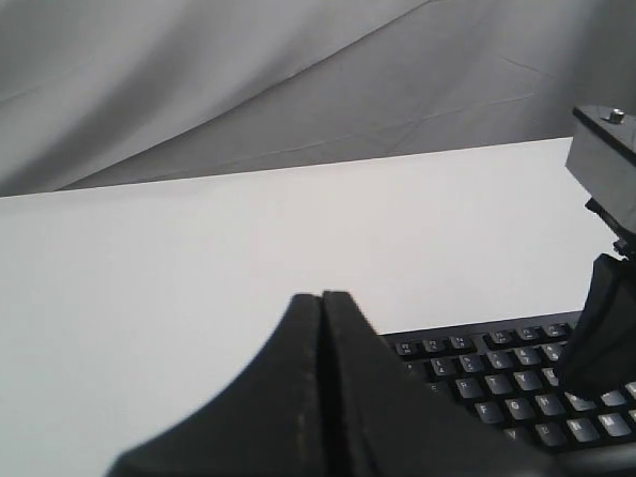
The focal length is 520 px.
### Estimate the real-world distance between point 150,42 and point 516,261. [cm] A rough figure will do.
69

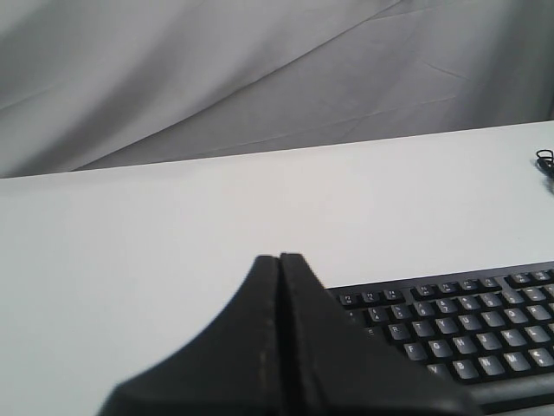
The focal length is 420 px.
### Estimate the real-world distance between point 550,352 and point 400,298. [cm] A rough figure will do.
11

